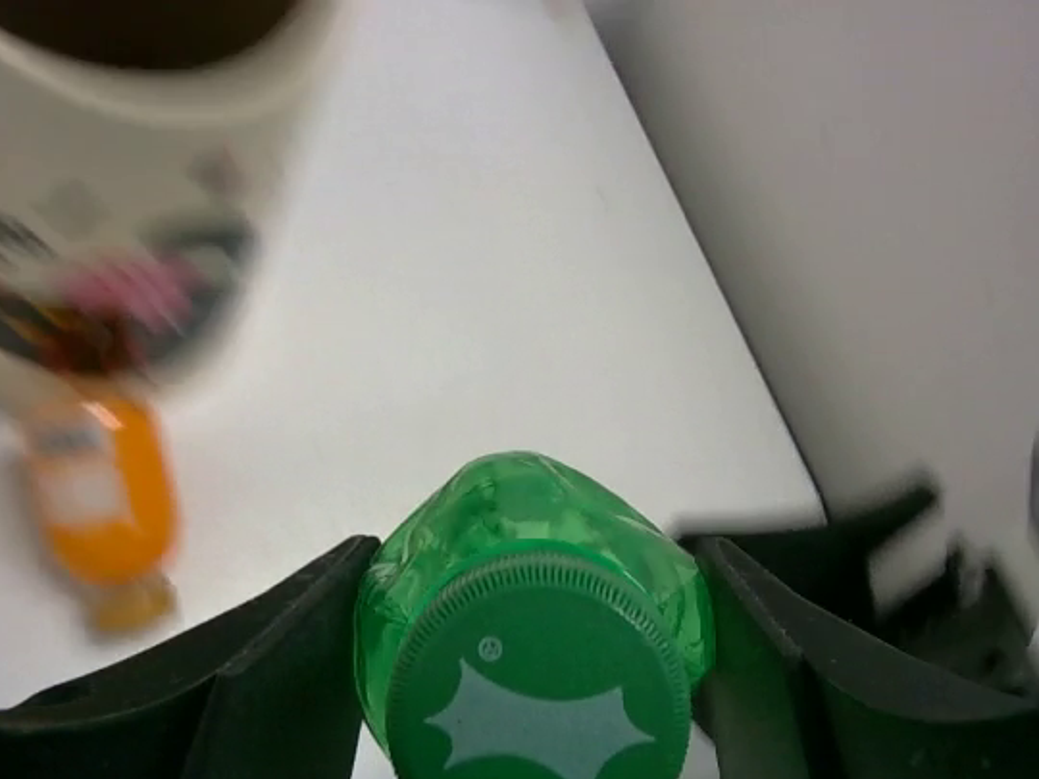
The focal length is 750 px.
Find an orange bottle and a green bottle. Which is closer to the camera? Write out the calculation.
Orange bottle: pixel (102, 481), depth ≈ 37.1 cm
Green bottle: pixel (533, 624), depth ≈ 9.1 cm
Comparison: 9.1 < 37.1
Closer to the camera: green bottle
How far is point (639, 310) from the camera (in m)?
0.72
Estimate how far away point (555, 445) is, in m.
0.61
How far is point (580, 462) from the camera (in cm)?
61.8
